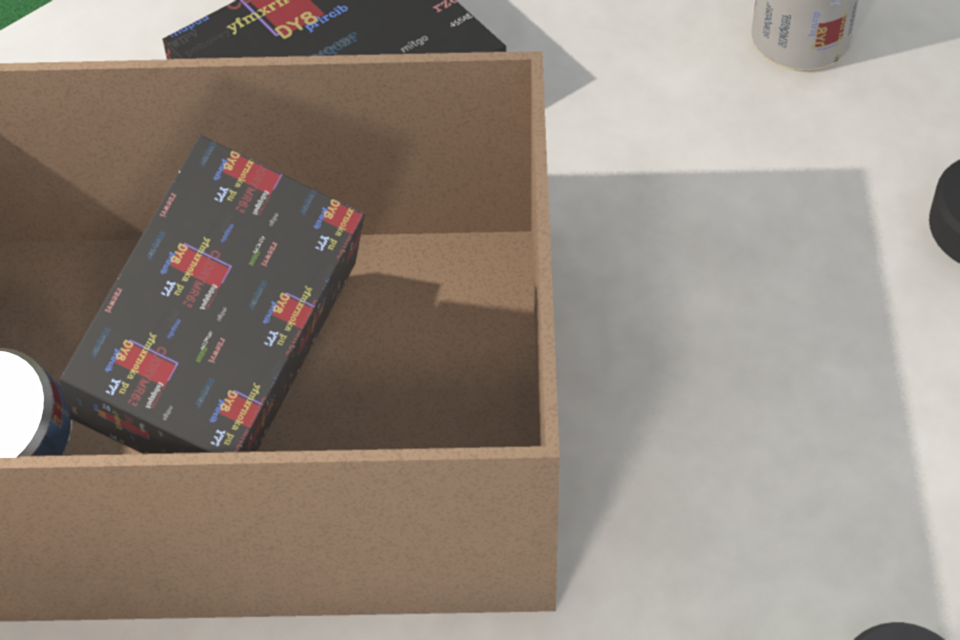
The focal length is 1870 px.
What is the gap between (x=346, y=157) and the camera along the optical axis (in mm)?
1232

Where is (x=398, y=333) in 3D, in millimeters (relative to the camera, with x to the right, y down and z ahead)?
(-54, 9, 1244)

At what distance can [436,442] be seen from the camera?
1.191 meters

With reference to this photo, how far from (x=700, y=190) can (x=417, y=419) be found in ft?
0.902

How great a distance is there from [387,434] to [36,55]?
1.456ft

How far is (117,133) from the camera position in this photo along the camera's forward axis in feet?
3.973

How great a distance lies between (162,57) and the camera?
140.8 centimetres

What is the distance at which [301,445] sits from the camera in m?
1.192

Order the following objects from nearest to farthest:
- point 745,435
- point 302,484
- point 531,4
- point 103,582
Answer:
point 302,484 → point 103,582 → point 745,435 → point 531,4

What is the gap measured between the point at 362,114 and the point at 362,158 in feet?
0.138

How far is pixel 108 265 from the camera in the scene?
1.284 m

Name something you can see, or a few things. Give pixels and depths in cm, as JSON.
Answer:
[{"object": "box", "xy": [213, 309], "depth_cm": 102.7}]

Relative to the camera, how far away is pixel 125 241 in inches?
51.05

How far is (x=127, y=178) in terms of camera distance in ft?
4.088

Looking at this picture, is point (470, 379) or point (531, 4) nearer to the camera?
point (470, 379)

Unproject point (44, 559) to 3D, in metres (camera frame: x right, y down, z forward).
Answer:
(-0.248, 0.136, 1.065)

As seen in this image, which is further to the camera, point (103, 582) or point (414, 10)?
point (414, 10)

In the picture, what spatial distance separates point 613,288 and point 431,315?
0.410 feet
